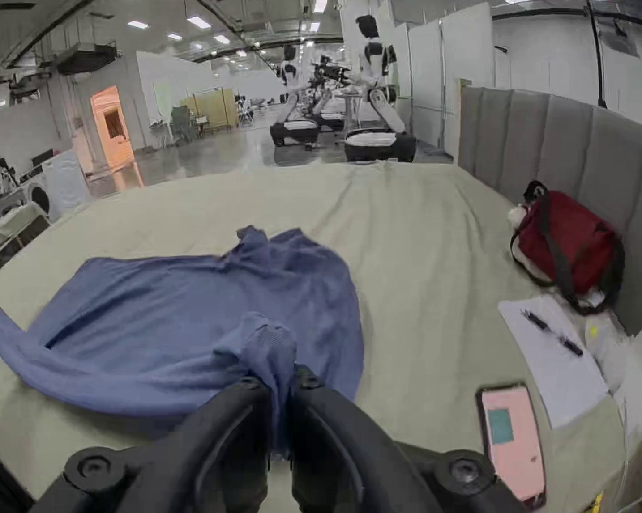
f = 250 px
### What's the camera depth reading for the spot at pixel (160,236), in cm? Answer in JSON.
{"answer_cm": 56.5}

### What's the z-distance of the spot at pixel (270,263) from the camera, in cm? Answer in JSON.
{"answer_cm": 41.1}

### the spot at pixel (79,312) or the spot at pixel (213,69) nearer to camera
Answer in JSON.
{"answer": "spot at pixel (79,312)"}

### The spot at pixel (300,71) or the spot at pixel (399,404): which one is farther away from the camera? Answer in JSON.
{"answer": "spot at pixel (300,71)"}

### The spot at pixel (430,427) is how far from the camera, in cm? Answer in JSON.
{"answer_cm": 21.5}

